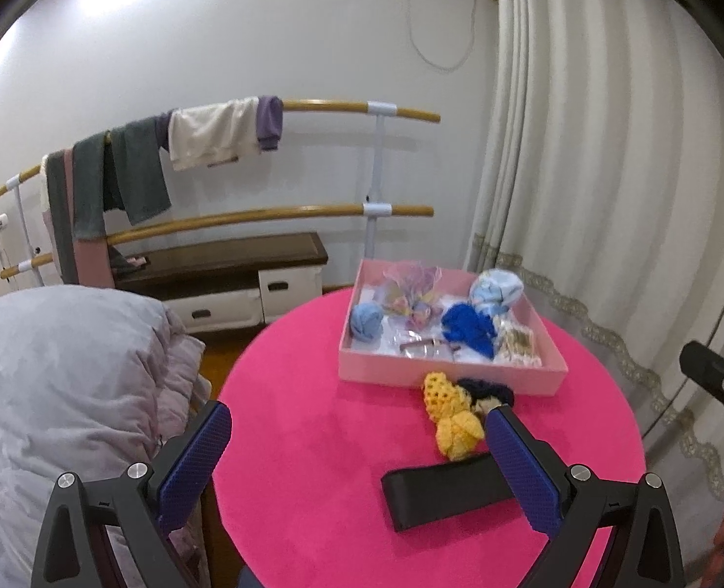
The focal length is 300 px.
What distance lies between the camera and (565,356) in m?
0.469

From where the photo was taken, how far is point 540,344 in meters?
0.443

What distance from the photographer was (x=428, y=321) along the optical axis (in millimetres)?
512

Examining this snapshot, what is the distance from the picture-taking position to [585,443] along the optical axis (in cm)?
31.1
